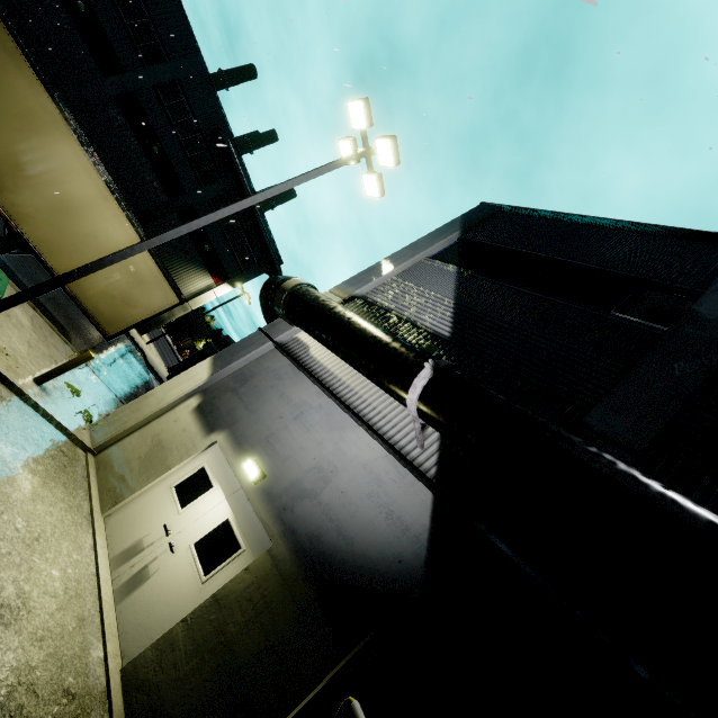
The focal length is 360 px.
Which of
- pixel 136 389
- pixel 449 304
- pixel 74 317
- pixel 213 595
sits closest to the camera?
pixel 213 595

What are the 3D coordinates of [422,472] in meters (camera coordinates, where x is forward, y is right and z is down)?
(5.96, 1.05, 1.87)

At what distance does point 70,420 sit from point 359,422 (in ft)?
22.1

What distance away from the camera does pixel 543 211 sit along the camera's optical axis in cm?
1235

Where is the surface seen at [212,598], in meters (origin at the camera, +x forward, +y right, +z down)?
(5.47, -2.23, 3.63)

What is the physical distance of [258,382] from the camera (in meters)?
9.19

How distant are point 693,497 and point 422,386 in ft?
13.2

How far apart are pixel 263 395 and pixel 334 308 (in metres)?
2.79

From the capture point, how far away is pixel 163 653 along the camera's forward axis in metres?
5.06

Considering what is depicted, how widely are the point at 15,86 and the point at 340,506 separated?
1238cm

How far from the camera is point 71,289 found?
10962mm

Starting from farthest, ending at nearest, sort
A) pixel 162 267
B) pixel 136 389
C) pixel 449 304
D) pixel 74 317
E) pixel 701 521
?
pixel 136 389 > pixel 74 317 > pixel 162 267 > pixel 449 304 > pixel 701 521

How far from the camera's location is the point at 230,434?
315 inches

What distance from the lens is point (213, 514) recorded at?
21.8 ft

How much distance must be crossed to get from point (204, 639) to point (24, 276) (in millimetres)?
14202

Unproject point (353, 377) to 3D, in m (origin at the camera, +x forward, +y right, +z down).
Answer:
(8.49, -0.12, 0.43)

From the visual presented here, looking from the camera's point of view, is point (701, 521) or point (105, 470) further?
point (105, 470)

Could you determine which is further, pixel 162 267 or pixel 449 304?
pixel 162 267

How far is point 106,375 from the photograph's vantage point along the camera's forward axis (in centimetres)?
1471

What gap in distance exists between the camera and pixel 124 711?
15.3 ft

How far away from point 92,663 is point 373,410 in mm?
5587

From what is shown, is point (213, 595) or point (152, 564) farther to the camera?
point (152, 564)

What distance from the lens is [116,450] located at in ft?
27.7
